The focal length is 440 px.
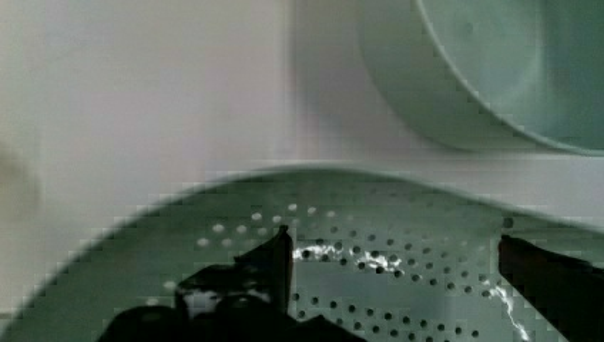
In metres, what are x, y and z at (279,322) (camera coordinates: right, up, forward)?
(-0.006, -0.034, 0.094)

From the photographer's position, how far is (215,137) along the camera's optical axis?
21.2cm

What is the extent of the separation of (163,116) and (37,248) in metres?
0.09

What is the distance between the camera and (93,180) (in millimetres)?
208

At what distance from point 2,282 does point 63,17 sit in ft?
0.42

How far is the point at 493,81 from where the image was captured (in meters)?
0.26

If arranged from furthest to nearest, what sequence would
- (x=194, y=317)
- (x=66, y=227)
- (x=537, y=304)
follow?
(x=66, y=227) > (x=537, y=304) > (x=194, y=317)

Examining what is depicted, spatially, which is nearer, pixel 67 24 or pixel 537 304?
pixel 537 304

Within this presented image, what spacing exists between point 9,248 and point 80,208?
37 millimetres

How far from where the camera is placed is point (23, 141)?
0.679ft

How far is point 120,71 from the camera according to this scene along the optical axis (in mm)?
210

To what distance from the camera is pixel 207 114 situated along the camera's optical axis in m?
0.21

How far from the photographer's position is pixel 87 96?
0.21 meters

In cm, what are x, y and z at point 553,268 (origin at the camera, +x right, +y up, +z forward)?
(7.6, -3.2, 13.7)

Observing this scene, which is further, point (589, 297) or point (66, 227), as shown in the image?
point (66, 227)

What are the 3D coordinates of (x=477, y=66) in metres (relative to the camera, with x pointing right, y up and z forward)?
(0.098, 0.058, 0.254)

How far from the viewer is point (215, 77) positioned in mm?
214

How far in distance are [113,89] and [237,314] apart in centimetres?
15.2

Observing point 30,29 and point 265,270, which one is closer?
point 265,270

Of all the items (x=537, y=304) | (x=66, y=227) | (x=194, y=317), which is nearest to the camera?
(x=194, y=317)

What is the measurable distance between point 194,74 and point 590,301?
0.592 feet

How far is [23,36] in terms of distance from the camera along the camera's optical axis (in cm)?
20.8
